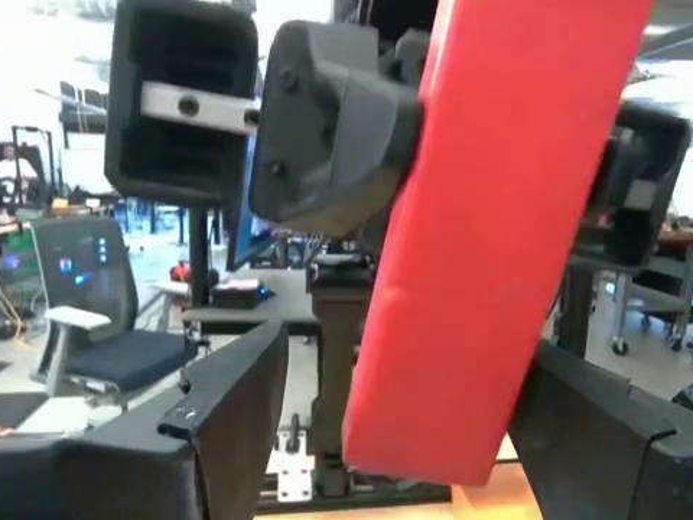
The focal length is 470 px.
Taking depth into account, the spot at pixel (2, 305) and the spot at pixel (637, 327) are 202.6 in apart.
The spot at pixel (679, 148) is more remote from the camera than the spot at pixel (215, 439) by 3.7 in.
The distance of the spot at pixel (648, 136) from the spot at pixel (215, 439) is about 6.8 in.
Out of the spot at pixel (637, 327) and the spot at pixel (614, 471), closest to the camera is the spot at pixel (614, 471).
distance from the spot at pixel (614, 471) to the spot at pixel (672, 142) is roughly 5.3 in
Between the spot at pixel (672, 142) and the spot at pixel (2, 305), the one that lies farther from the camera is the spot at pixel (2, 305).
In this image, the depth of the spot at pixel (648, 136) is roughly 6.3 in.
